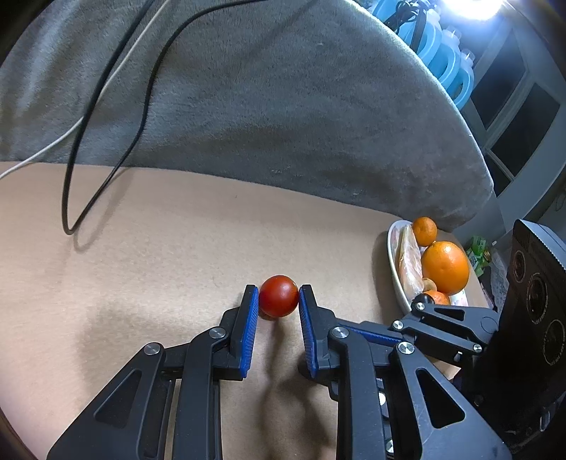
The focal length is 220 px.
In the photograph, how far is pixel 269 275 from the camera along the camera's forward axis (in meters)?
0.15

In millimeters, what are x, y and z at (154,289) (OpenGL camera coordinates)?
(-71, -31, -108)

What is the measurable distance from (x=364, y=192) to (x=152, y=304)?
24.5 centimetres

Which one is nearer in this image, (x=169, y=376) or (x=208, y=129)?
(x=169, y=376)

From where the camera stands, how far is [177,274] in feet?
0.40

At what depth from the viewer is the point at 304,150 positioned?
18.2 cm

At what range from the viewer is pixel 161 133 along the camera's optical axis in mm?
137

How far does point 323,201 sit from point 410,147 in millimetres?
121

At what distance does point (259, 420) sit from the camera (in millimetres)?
87

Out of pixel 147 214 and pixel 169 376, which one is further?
pixel 147 214

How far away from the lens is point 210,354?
6.7 cm

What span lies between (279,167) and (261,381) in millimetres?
171

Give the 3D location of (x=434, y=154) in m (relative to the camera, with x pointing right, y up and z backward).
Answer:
(0.192, 0.099, -0.204)

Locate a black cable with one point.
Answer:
(67, 178)

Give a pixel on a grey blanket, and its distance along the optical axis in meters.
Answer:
[283, 106], 0.143 meters

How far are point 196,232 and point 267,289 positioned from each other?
0.207 ft

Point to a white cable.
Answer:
(59,140)

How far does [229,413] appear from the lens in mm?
84

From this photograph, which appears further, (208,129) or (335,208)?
(335,208)

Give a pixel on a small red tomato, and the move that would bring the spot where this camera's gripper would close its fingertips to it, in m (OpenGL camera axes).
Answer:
(278, 296), offset (0.000, 0.000, 0.009)

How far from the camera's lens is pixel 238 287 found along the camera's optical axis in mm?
134
